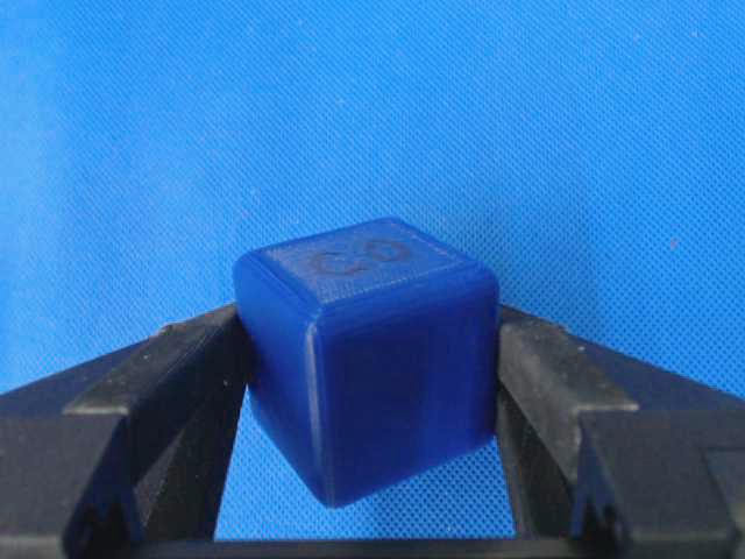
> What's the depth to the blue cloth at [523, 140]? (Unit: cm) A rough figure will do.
20
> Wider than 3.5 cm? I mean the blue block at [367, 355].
yes
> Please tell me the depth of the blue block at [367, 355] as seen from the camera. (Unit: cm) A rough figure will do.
12
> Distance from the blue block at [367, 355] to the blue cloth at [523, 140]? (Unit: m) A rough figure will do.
0.10
